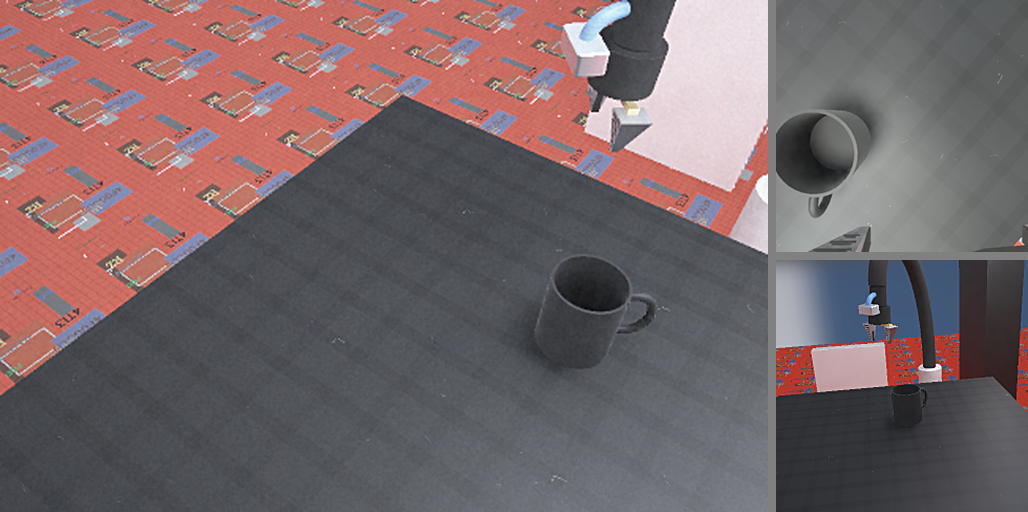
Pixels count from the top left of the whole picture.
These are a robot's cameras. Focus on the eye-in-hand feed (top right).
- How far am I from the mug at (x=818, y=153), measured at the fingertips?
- 244 millimeters
